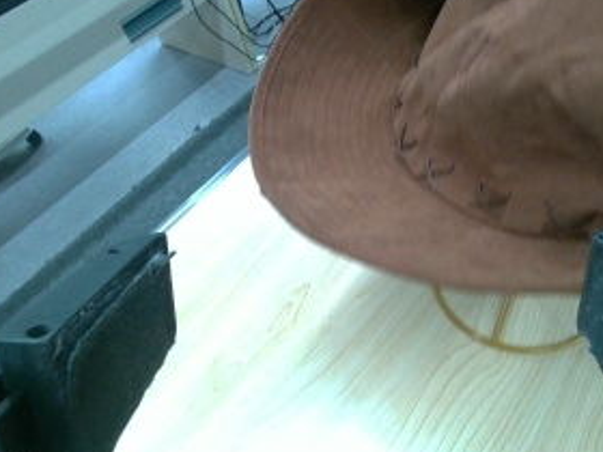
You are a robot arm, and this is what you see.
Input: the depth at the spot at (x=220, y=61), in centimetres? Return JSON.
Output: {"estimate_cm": 186.6}
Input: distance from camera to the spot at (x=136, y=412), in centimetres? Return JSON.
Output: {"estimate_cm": 42.4}
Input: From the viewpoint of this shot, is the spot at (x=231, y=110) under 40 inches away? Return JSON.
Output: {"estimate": false}
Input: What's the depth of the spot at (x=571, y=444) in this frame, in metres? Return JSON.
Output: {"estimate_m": 0.330}
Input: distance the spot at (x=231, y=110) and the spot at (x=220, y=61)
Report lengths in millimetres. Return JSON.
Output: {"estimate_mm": 299}
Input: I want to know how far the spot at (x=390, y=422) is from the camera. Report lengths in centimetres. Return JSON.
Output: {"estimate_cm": 36.9}
